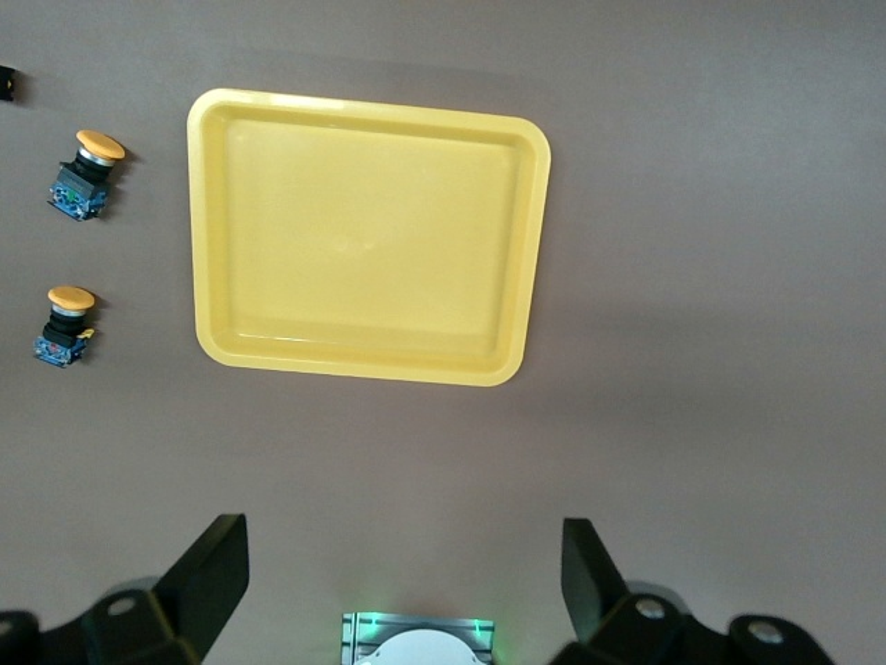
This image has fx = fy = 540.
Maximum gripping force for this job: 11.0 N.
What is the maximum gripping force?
11.0 N
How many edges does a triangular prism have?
Nine edges
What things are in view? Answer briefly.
Yellow tray, two orange-topped devices with blue bases, black gripper fingers, part of a black object
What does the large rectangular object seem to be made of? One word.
Plastic
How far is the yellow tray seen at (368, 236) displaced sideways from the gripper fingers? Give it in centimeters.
Left 6.4 centimeters.
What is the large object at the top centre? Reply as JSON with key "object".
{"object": "yellow tray"}
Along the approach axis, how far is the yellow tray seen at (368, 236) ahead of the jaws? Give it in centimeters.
Roughly 39.3 centimeters.
